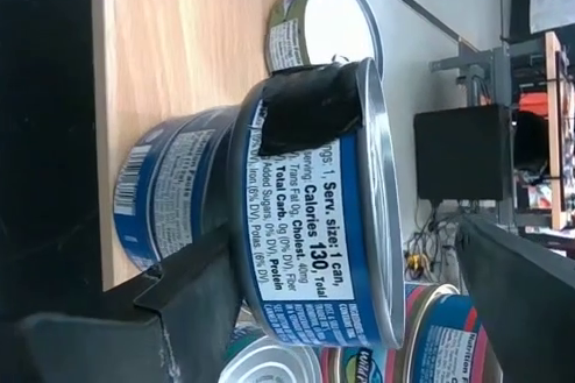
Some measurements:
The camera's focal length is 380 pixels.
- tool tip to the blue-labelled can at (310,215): 0.03 m
